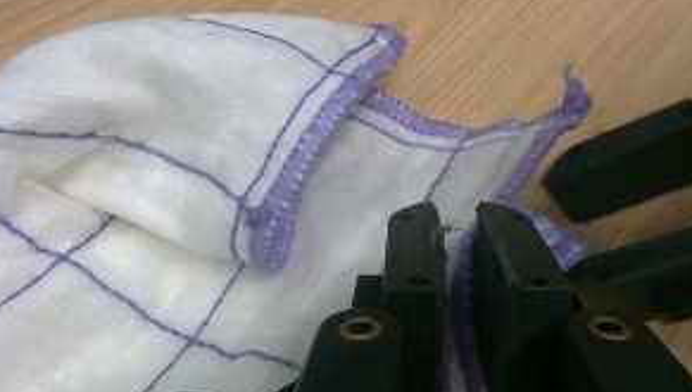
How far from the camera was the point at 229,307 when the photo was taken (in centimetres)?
14.2

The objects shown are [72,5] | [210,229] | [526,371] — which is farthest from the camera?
[72,5]

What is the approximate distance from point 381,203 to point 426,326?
0.304 ft

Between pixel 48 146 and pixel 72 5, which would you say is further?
pixel 72 5

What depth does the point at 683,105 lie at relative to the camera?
122 mm

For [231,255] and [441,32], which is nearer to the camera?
[231,255]

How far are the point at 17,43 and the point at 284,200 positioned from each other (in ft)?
0.522

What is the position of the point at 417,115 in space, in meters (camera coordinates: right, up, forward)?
(0.026, 0.029, 0.186)

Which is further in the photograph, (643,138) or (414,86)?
(414,86)

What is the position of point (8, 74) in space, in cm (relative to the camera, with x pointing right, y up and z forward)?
(-8.8, 3.2, 14.9)

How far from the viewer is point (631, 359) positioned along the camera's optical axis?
56 millimetres

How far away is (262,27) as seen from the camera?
0.519 ft

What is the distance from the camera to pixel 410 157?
175 mm

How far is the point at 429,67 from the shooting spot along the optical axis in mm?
205

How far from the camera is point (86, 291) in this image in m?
0.138

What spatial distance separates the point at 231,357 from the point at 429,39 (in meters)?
0.149

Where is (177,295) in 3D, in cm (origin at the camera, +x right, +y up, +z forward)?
(-4.5, -2.7, 14.3)

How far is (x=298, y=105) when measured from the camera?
0.147 m

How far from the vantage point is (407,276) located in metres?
0.077

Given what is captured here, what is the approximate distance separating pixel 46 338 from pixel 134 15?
0.534 feet

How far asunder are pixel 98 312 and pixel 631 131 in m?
0.140

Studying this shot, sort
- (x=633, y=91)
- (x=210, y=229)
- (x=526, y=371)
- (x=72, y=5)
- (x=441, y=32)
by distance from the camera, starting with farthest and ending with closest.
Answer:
(x=72, y=5) → (x=441, y=32) → (x=633, y=91) → (x=210, y=229) → (x=526, y=371)

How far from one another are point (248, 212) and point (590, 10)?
17.8 cm
